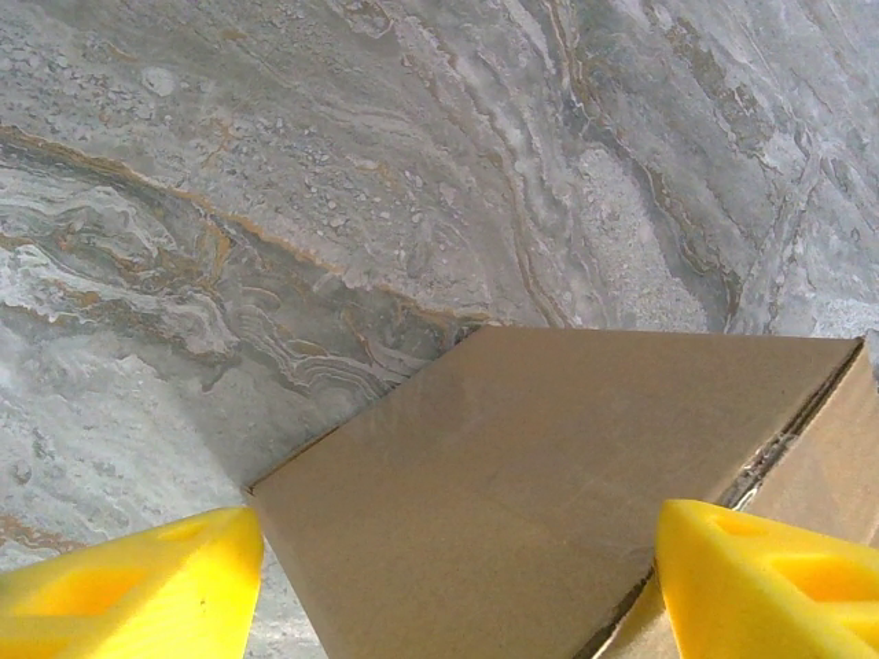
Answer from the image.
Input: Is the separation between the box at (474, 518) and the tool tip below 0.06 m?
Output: yes
